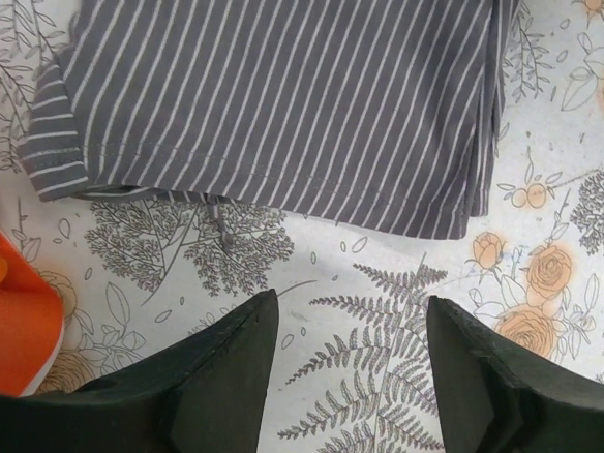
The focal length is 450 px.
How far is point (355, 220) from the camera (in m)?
0.218
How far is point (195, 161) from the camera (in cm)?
20.0
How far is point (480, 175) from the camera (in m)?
0.226
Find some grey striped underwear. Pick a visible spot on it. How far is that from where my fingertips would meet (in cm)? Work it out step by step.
Where the fingertips would meet: pixel (352, 309), depth: about 14.9 cm
Grey striped underwear: pixel (312, 108), depth: about 20.6 cm
Forward = object depth - fingertip depth = 20.6 - 14.9 = 5.7 cm
Right of the fingertips: about -1.9 cm
Down from the fingertips: about -8.6 cm
Total distance = sqrt(forward^2 + right^2 + down^2) = sqrt(5.7^2 + (-1.9)^2 + (-8.6)^2) = 10.5 cm
